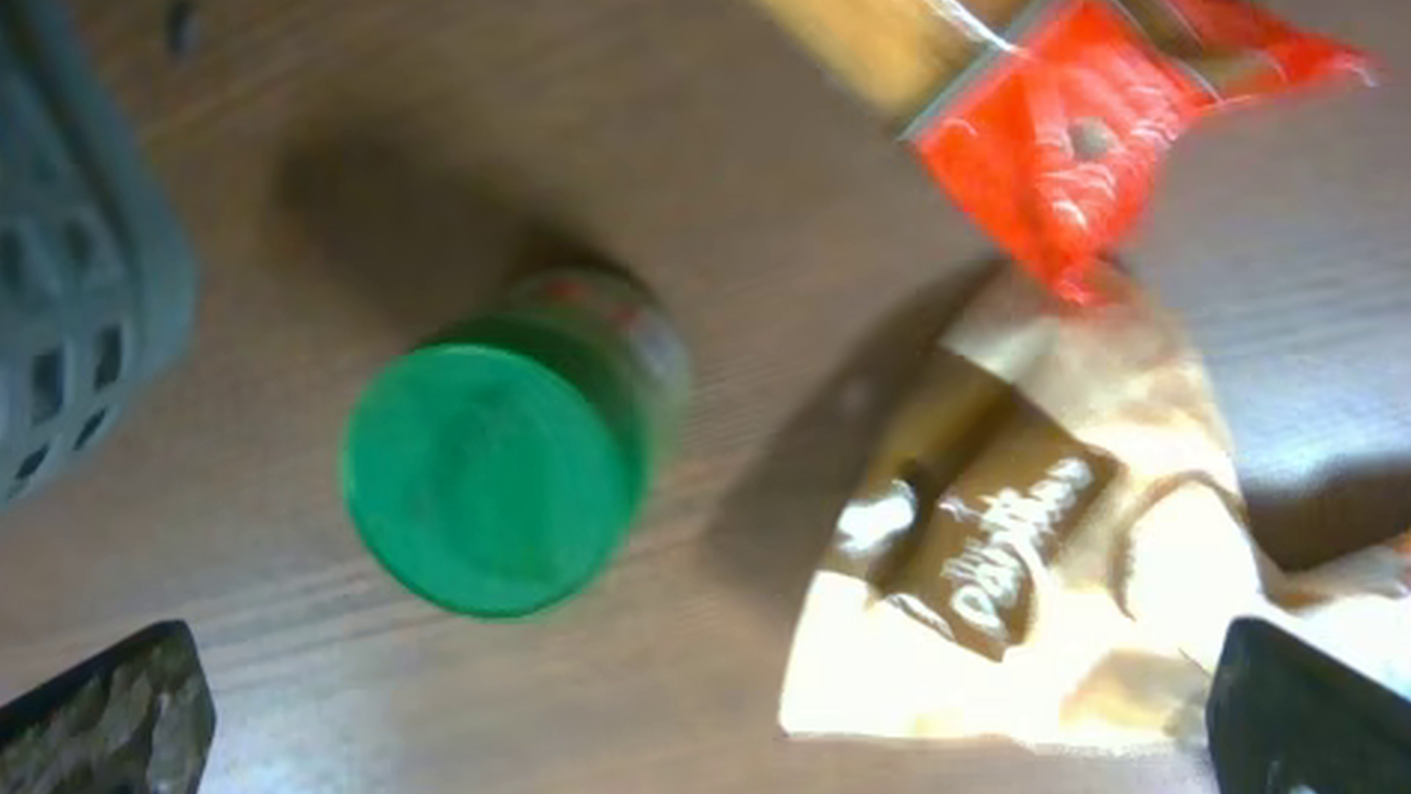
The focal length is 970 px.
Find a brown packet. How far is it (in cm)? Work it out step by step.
Position in the image: (1039, 577)
Edges: (1021, 740), (1047, 296)
Span in the image = sqrt((1047 - 1021)^2 + (740 - 296)^2) = 445 px
Real span ≈ 12.1 cm
Distance = focal length * real span / span in the image = 970 * 12.1 / 445 = 26.4 cm
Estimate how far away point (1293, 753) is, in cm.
8.1
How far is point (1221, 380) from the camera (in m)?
0.264
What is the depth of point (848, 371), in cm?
27.9
